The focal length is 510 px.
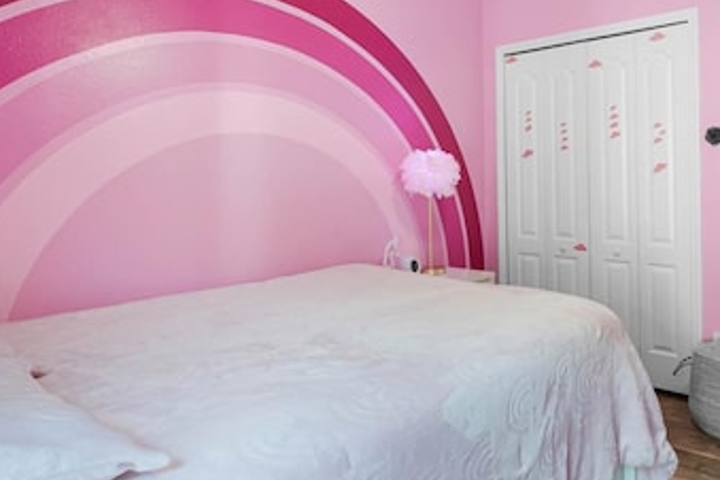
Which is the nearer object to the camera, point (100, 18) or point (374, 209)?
point (100, 18)

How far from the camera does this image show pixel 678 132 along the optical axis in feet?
7.82

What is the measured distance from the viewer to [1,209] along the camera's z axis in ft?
6.27

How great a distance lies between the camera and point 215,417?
0.99 metres

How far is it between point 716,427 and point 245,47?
270cm

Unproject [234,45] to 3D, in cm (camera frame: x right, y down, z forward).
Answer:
(-50, -84, 227)

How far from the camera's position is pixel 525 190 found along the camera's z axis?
3.24 metres

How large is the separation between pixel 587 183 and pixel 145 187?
229 centimetres

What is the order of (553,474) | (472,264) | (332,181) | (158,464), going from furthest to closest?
(472,264) > (332,181) > (553,474) > (158,464)

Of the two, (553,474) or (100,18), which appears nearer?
(553,474)

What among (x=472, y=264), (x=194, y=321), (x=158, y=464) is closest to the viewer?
(x=158, y=464)

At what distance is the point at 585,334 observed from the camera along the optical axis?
1.36m

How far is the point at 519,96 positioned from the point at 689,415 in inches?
83.9

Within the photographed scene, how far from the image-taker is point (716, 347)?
2165 millimetres

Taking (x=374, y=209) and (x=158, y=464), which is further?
(x=374, y=209)

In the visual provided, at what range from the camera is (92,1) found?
1971 mm

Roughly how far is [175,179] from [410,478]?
1619 millimetres

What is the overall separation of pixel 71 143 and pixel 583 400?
6.07 feet

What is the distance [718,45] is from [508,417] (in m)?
2.29

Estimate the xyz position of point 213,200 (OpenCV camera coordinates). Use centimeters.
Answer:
(-56, -18, 230)

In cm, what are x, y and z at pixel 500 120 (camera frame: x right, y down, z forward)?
(98, -84, 330)

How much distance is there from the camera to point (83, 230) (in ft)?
6.70

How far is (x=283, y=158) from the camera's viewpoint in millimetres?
2467
